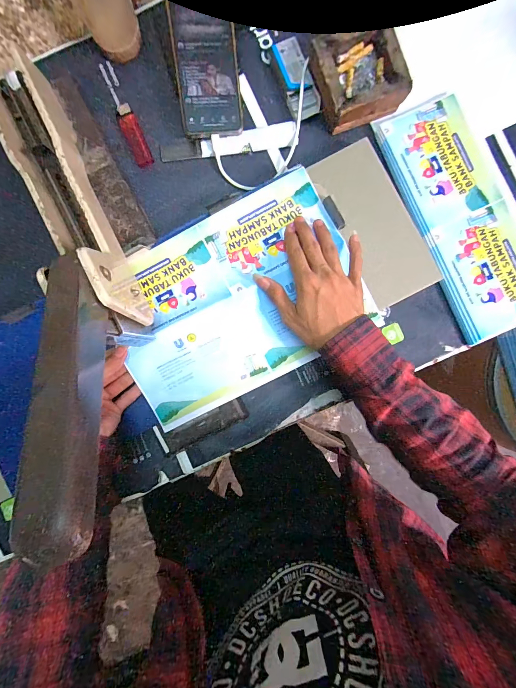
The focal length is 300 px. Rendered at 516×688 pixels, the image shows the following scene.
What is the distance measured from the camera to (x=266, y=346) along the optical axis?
0.375m

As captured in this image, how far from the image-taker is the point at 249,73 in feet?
1.351

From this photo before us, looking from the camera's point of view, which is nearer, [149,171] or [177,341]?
[177,341]

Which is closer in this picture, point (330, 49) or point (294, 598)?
point (294, 598)

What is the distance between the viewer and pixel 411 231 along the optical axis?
1.239 feet

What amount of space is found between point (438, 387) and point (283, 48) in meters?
0.756

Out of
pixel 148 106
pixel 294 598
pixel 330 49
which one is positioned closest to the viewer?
pixel 294 598

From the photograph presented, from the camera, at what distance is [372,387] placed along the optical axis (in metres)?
0.306

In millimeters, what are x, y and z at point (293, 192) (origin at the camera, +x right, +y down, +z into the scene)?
(45, -189, 377)

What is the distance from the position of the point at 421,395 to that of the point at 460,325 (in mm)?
153

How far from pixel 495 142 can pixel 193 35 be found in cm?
41.0

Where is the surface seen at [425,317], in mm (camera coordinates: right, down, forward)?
(221, -35, 397)

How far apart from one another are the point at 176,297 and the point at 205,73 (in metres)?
0.283

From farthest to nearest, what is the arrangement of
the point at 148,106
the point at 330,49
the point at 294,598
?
the point at 148,106 > the point at 330,49 > the point at 294,598

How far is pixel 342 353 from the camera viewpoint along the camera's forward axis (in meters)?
0.313

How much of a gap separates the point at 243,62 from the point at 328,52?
0.378ft

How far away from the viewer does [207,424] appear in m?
0.381

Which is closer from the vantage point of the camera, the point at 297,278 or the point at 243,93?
the point at 297,278

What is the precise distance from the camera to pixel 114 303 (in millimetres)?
263

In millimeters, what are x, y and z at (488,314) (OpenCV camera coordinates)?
(293, -37, 384)

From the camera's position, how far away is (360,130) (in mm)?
407

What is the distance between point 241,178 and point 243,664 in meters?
0.532

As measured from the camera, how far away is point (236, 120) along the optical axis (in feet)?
1.302
